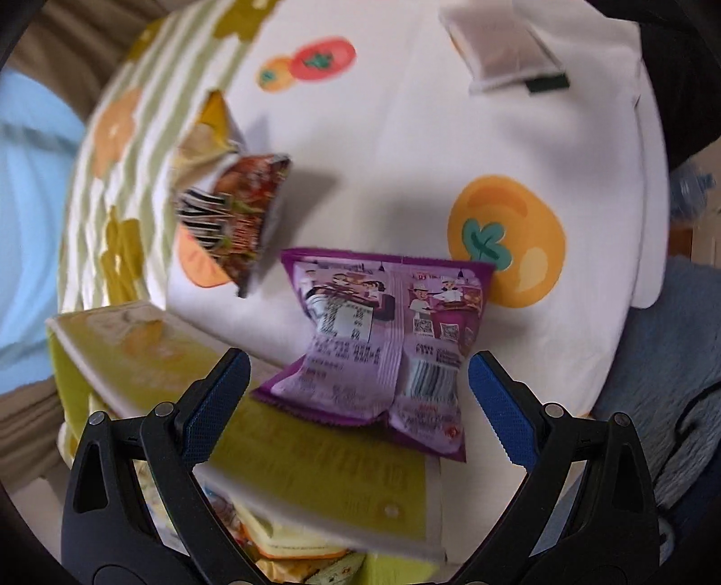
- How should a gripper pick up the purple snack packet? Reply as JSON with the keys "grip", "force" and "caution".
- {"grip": "close the jaws on opposite sides of the packet", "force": "gentle", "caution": "squeezing too hard could crush the contents or burst the packet"}
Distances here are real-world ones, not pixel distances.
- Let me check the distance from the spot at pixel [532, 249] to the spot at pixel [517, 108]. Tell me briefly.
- Roughly 11.8 cm.
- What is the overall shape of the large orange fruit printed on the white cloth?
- Round, slightly oval
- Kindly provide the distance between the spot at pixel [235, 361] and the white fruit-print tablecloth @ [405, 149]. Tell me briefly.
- About 17.9 cm, straight-line.
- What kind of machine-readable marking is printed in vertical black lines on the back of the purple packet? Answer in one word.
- Barcode
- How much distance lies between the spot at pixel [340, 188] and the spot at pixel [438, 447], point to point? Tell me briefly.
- Roughly 18.3 cm.
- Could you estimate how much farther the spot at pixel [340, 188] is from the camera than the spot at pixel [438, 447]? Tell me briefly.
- 8.3 cm behind.
